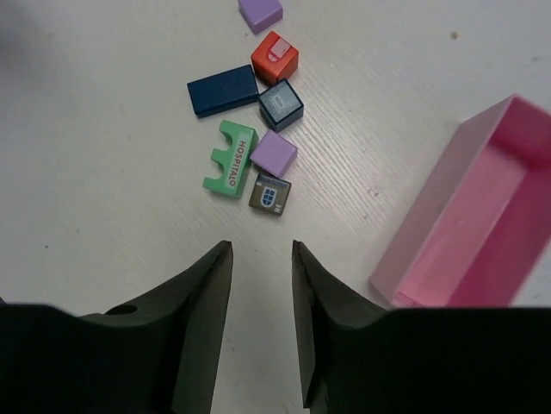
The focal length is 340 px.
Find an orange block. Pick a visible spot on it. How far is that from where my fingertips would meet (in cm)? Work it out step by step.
Where the fingertips would meet: at (261, 249), depth ≈ 14.9 cm
Orange block: at (274, 58), depth ≈ 27.9 cm
Forward = object depth - fingertip depth = 27.9 - 14.9 = 13.0 cm
Right of the fingertips ≈ 0.5 cm
Down from the fingertips ≈ -14.4 cm
Total distance = √(forward² + right² + down²) = √(13.0² + 0.5² + (-14.4)²) = 19.4 cm
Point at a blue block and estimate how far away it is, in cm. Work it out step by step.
Location: (230, 90)
Edge pixels: (191, 101), (255, 82)
Size in pixels = √((255 - 191)² + (101 - 82)²) = 67 px
Actual size ≈ 5.9 cm
Depth = focal length × actual size / size in pixels = 340 × 5.9 / 67 = 29.9 cm
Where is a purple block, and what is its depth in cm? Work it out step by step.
Location: (274, 154)
Edge pixels: (259, 144), (289, 165)
Size in pixels = √((289 - 259)² + (165 - 144)²) = 37 px
Actual size ≈ 3.1 cm
Depth = focal length × actual size / size in pixels = 340 × 3.1 / 37 = 28.5 cm
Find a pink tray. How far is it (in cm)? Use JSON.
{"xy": [471, 237], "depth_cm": 29.7}
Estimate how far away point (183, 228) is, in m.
0.314
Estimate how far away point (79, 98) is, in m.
0.319
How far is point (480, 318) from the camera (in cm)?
3.3
